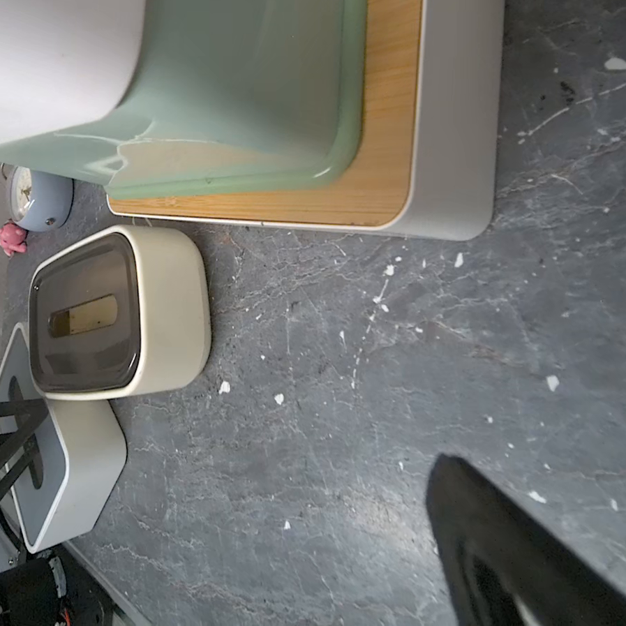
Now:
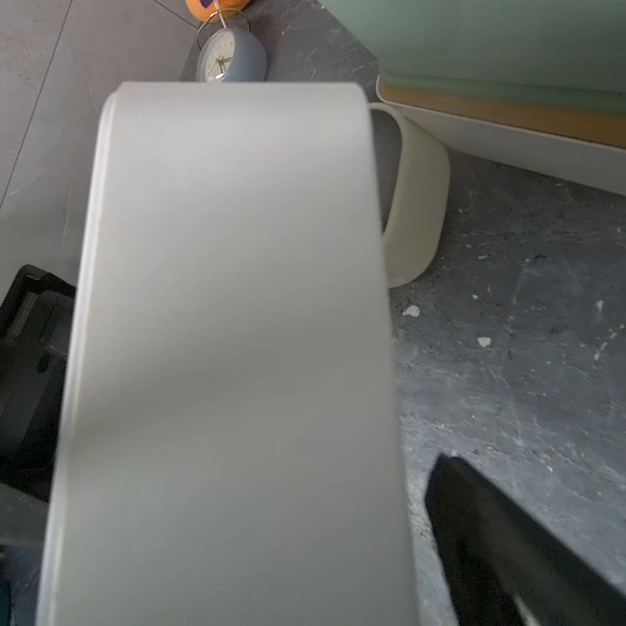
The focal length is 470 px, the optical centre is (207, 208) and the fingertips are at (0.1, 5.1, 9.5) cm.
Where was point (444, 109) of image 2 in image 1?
[153, 212]
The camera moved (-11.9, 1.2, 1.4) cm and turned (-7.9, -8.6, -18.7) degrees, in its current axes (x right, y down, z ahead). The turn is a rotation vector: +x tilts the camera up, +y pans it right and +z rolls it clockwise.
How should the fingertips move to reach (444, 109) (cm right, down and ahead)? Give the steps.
Same point in image 1: (153, 212)
Lens distortion: small
With the camera's turn undone = (153, 212) rotated by (7.9, 8.6, 18.7) degrees = (235, 142)
Parallax in x = 235 - 444 = -209 px
Pixels from centre = 235 - 207 = 28 px
Depth = (focal length * move right - pixels from centre * move ahead) / parallax = (470 * (-11.9) - 28 * 1.4) / (-209) = (-5593 - 39.2) / (-209) = -5632.2 / (-209) = 26.9 cm
Right of the camera ≈ 13.6 cm
Down from the camera ≈ -5.3 cm
From the fingertips = (right, down, depth) - fingertips = (13.6, -5.3, 26.9) - (0.1, 5.1, 9.5) = (13.5, -10.4, 17.4) cm
Between the fingers? no
